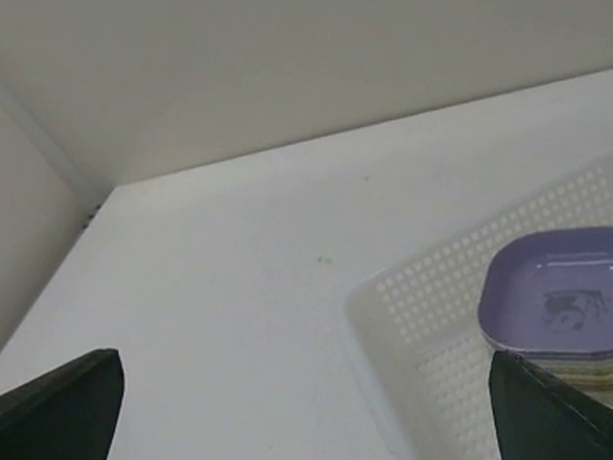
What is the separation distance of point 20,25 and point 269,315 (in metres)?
0.680

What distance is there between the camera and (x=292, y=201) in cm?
98.4

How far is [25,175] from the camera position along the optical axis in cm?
120.9

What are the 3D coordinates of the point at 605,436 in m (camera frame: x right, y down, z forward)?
(0.043, 0.029, 0.088)

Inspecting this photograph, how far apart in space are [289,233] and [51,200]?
1.856 ft

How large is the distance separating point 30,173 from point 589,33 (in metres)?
0.969

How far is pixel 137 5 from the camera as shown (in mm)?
1022

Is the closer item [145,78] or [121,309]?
[121,309]

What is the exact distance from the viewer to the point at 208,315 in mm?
861

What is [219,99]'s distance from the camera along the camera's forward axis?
3.624 feet

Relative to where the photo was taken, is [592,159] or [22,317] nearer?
[592,159]

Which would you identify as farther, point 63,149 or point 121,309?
point 63,149

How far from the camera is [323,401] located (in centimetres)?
66.8

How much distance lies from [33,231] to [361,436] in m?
0.827

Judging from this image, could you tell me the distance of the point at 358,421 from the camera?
0.630 m

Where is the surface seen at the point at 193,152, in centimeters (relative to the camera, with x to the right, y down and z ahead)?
(-20.5, -13.9, 119.9)

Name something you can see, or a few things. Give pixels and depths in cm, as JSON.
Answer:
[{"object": "perforated bin", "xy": [445, 355], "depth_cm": 63.9}]

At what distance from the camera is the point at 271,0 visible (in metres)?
0.962
